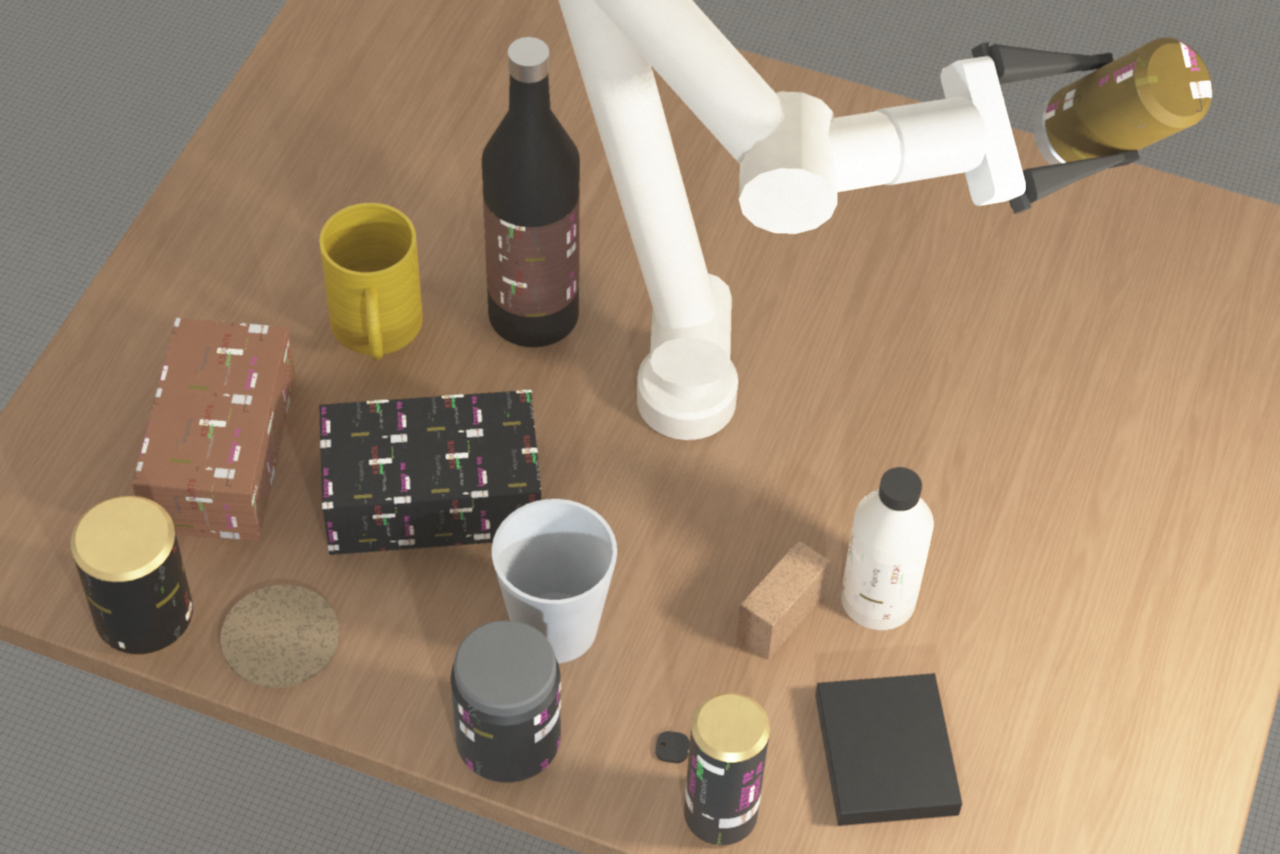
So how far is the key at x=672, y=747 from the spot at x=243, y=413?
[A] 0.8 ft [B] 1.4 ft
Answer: [B] 1.4 ft
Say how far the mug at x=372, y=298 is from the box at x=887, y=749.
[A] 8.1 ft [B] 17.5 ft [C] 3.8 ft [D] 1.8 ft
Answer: [D] 1.8 ft
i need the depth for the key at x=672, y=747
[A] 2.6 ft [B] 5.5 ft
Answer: [B] 5.5 ft
